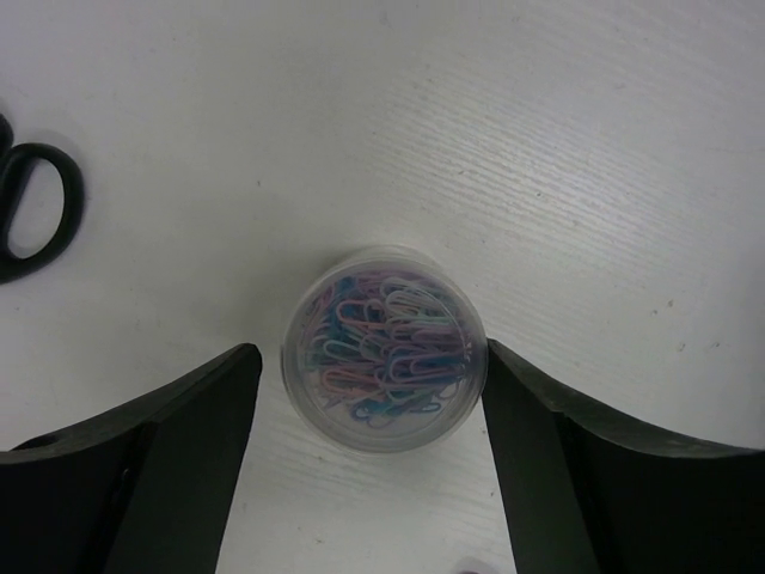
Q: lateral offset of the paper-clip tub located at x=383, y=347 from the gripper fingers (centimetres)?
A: right by 0.5 centimetres
